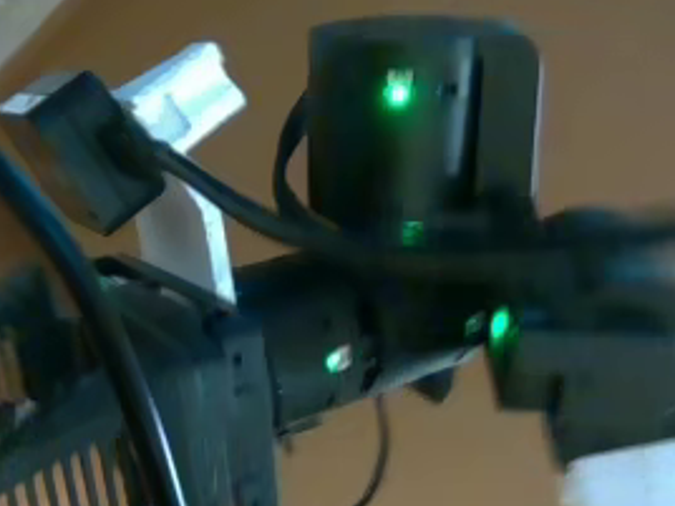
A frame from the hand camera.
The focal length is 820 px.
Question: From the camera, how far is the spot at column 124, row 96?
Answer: By my estimate, the spot at column 124, row 96 is 0.223 metres from the camera.

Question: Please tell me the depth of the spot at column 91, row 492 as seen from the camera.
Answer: The spot at column 91, row 492 has a depth from the camera of 0.195 metres.

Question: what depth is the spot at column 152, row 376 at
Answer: The image puts the spot at column 152, row 376 at a depth of 0.190 metres.

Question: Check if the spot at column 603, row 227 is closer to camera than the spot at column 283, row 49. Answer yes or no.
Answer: Yes

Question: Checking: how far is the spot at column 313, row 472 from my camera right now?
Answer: The depth of the spot at column 313, row 472 is 1.011 metres.

